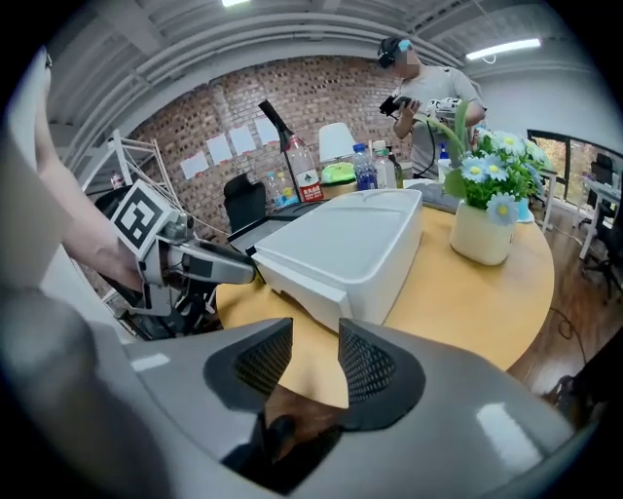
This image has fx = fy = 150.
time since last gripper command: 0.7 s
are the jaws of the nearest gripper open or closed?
they're open, with a gap between the two black fingertips.
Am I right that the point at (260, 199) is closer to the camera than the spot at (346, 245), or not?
No
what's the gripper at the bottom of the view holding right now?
nothing
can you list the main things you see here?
there's a round wooden table with a white bin-like container, a pot of flowers, some bottles and a small lamp, plus a person standing behind it and a brick wall.
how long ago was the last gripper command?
the last gripper command was 0.7 s ago.
